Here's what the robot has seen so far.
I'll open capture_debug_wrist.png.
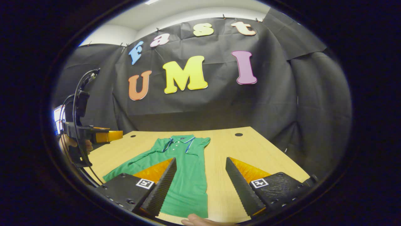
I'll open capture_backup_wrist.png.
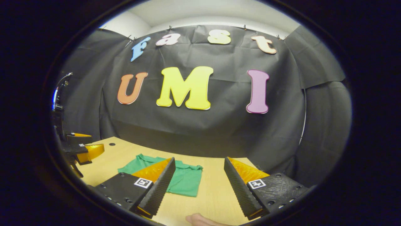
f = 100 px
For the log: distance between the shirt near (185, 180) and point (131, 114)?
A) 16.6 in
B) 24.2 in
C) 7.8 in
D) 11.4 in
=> B
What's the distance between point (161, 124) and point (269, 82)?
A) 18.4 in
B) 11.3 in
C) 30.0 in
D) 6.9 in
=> C
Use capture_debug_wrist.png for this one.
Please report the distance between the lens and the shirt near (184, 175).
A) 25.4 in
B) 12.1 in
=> B
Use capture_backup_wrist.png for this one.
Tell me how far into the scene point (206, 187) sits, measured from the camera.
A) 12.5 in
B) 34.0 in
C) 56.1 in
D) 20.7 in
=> A
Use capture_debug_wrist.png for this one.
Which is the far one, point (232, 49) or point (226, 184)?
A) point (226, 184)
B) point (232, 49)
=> B
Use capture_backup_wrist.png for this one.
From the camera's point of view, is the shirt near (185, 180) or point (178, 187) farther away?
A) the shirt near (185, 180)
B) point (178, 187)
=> A
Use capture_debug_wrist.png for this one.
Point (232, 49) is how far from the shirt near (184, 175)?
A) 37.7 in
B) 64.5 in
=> A
